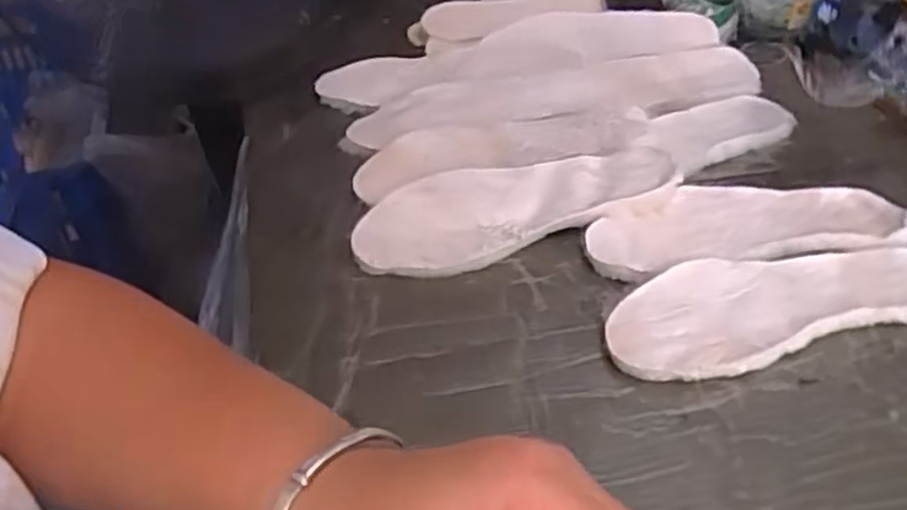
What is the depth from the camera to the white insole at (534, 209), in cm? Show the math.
Edge pixels: (350, 245), (674, 174)
Real span across the line of sight ≈ 28.2 cm
Span in pixels = √((674 - 350)² + (245 - 174)²) = 332 px
Focal length ≈ 790 px
Depth = focal length · real span / span in pixels = 790 · 28.2 / 332 = 67.1 cm
